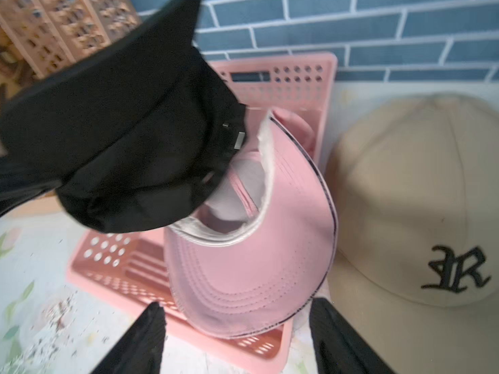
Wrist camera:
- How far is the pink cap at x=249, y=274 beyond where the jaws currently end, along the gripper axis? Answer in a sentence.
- The along-axis distance from the fingertips to the pink cap at x=249, y=274 works out to 0.084 m.
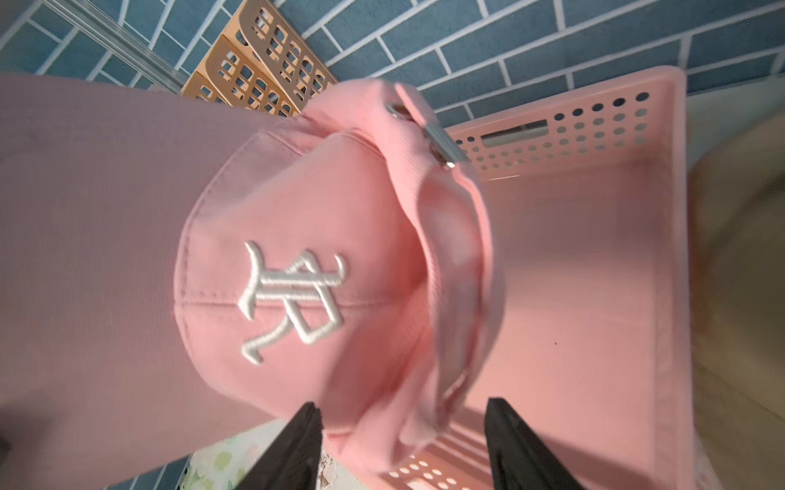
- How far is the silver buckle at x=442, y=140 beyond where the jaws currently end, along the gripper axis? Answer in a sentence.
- The along-axis distance from the fingertips to the silver buckle at x=442, y=140 works out to 0.045 m.
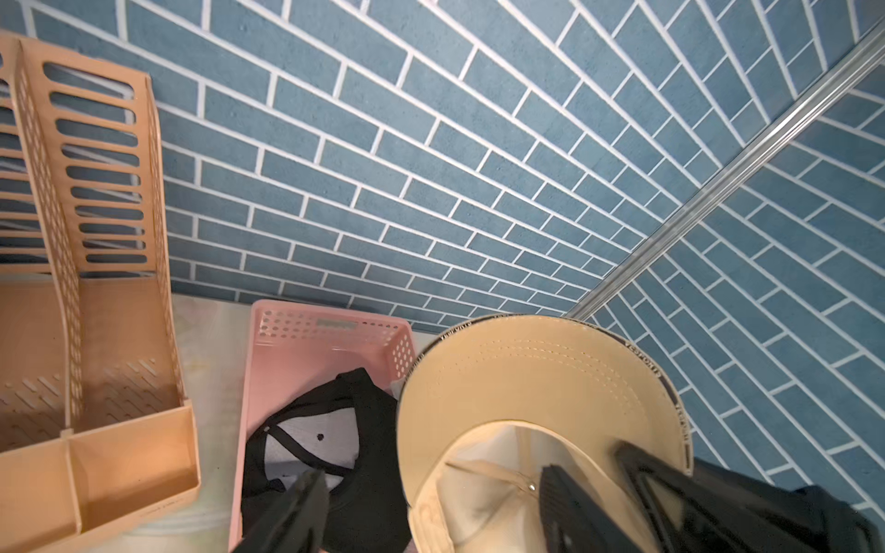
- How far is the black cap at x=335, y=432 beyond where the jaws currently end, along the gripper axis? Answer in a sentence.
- The along-axis distance from the fingertips to the black cap at x=335, y=432 works out to 0.243 m.
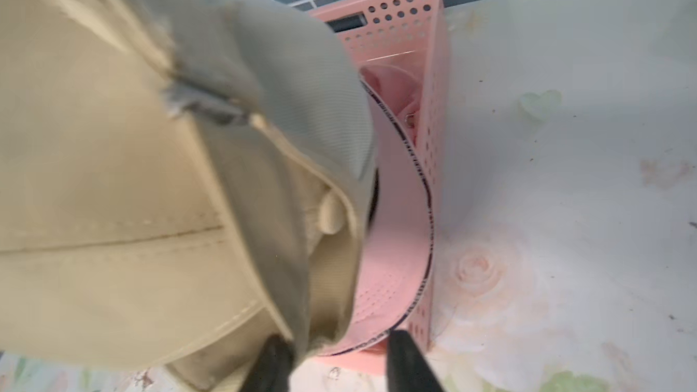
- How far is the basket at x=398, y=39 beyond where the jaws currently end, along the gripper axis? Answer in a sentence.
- The along-axis distance from the fingertips to the basket at x=398, y=39 works out to 0.381 m.
